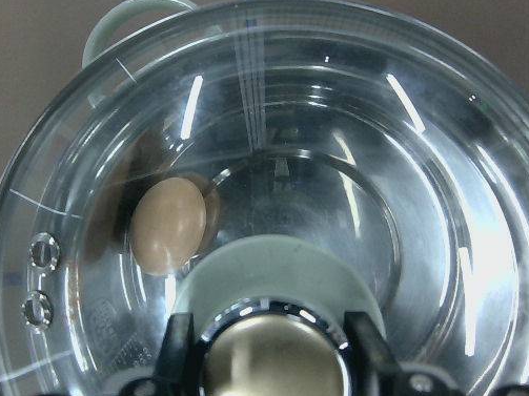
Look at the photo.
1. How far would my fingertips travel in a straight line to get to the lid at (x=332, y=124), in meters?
About 0.127 m.
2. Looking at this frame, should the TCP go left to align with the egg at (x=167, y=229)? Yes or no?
Yes.
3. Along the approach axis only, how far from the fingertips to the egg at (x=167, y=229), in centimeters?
About 11.5 cm.
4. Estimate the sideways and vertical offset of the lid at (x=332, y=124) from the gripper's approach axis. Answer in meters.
Right by 0.040 m, up by 0.067 m.
